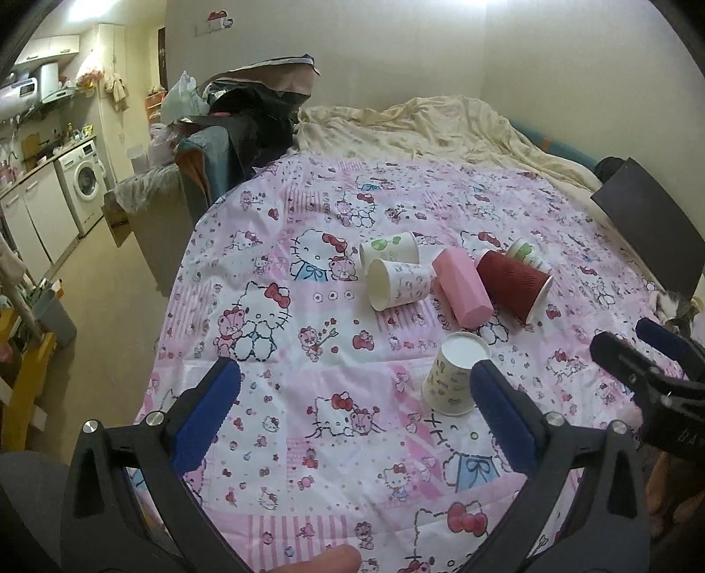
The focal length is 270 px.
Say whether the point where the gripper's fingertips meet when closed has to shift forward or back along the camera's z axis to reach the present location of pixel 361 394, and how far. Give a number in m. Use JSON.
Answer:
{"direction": "forward", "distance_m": 0.148}

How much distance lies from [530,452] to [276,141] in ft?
4.087

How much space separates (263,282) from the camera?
39.0 cm

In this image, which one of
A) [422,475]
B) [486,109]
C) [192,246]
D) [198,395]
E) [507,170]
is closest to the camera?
[198,395]

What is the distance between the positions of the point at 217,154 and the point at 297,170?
234 millimetres

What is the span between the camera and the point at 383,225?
568 millimetres

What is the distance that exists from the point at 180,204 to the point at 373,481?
30.73 inches

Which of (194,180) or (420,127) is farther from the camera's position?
(420,127)

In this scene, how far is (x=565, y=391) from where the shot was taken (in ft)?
0.865

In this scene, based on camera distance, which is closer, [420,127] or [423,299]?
[423,299]

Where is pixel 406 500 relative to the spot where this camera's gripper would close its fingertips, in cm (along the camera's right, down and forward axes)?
(4.7, 15.8, 5.0)

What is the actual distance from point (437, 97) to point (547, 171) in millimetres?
852

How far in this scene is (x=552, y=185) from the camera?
0.811m

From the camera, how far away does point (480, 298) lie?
1.111 ft

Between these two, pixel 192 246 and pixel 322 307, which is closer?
pixel 322 307

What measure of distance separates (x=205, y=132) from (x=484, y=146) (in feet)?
4.129

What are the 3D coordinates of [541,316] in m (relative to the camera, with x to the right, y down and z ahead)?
(0.315, 0.056, 0.375)

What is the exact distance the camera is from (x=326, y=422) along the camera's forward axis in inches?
9.77

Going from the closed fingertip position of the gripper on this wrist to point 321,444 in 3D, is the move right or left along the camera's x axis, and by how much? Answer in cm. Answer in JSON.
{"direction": "left", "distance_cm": 3.1}

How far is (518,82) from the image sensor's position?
1050 mm

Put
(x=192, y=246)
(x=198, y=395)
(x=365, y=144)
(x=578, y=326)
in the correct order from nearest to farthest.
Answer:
(x=198, y=395) < (x=578, y=326) < (x=192, y=246) < (x=365, y=144)

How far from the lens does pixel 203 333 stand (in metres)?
0.312

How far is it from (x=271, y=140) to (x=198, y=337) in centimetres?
99.0

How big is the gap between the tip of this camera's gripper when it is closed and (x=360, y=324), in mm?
226

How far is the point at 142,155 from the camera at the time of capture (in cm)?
61.4

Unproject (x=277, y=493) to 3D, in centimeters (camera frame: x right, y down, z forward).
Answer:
(-6.6, 18.3, 17.6)

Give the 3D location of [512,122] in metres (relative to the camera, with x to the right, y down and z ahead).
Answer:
(0.930, -0.940, 1.193)
